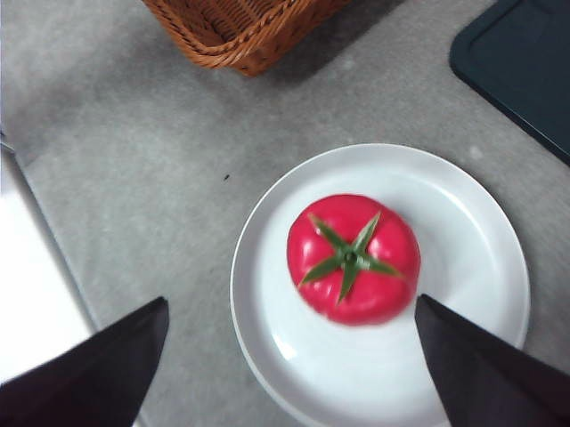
### Distance the end effector must still advance to come level with the tomato located at (354, 258) in centimetres? Digits only.
8.9

### Tell me whether the plate located at (463, 231) is left or right of the end effector.
right

### From the tips of the fingers, how far forward along the approach axis is the plate located at (463, 231) in centimetres? Digits only.
13.4

### Lateral shift needed to align the end effector with the tomato located at (354, 258) in centimetres?
right by 3.3

